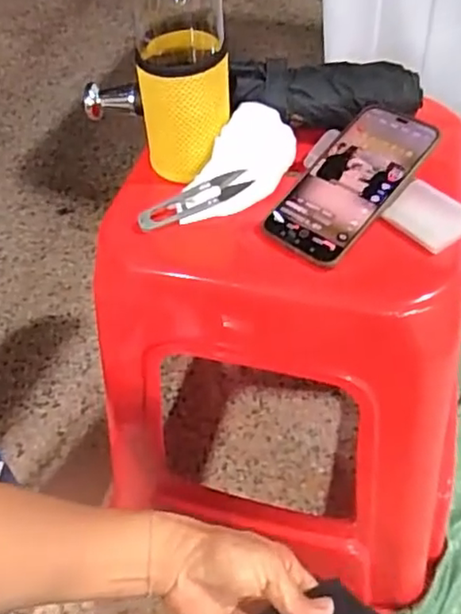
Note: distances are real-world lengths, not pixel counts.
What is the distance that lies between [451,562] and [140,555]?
50.5 centimetres

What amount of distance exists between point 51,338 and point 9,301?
0.392 feet

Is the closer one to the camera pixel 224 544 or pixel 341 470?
pixel 224 544

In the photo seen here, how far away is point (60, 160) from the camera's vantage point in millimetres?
1350

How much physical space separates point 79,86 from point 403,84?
1.152 metres

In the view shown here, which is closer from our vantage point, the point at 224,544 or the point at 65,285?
the point at 224,544

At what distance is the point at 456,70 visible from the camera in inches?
38.01

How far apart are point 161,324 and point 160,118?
176 mm

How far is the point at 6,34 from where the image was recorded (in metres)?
1.618

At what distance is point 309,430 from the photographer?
0.947 metres

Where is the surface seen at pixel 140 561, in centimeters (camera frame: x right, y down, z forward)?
(-6.2, 17.0, 45.0)

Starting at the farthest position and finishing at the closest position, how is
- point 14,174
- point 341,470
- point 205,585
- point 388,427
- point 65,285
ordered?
point 14,174, point 65,285, point 341,470, point 388,427, point 205,585

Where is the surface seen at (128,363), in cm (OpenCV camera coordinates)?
(-9.9, 5.3, 61.7)

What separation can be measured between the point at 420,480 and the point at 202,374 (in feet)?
1.422

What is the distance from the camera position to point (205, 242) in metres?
0.519

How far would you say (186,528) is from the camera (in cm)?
46.5

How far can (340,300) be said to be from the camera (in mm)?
482

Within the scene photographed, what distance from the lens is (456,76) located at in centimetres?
97.2

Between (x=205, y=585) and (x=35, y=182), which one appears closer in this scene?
(x=205, y=585)

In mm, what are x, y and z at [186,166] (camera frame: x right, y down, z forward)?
(-39, -126, 557)

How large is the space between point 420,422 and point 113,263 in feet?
0.999

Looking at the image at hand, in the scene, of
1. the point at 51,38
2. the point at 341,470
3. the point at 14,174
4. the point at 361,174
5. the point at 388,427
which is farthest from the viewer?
the point at 51,38

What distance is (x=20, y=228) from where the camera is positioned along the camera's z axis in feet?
4.013
